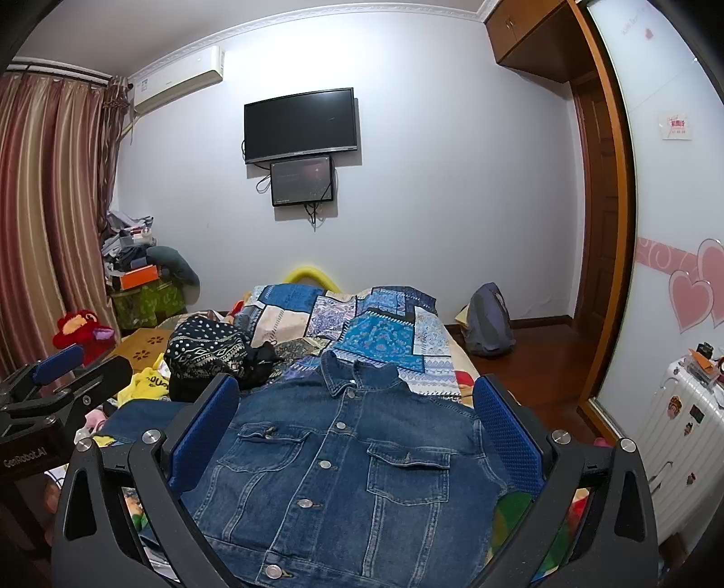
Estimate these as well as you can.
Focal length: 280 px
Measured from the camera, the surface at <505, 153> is 1.5 m away.
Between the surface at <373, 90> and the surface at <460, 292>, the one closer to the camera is the surface at <373, 90>.
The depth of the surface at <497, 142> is 1.5 m.
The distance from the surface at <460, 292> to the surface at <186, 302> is 2.1 m.
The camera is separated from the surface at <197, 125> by 1.5 m.
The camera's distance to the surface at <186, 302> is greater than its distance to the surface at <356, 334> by 1.0 m.
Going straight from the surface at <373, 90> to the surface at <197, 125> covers 1.3 m.
